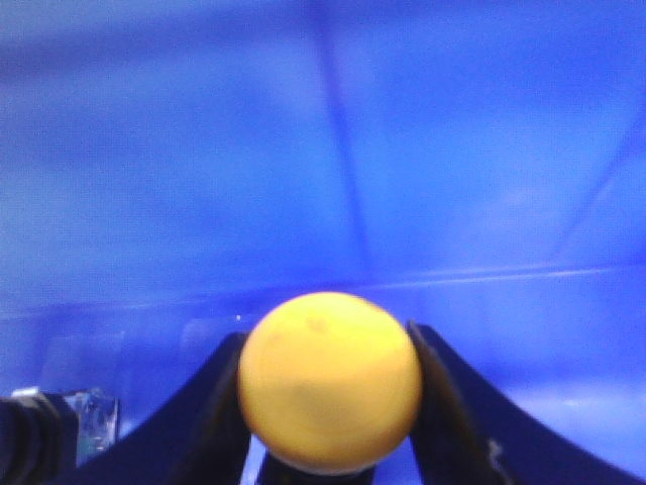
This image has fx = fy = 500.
- excess range of the surface at 533,306 relative to the surface at 261,111: 2.7 inches
- spatial distance the surface at 231,173 to the surface at 261,111: 1.0 inches
- the surface at 231,173 distance from viewpoint: 5.1 inches
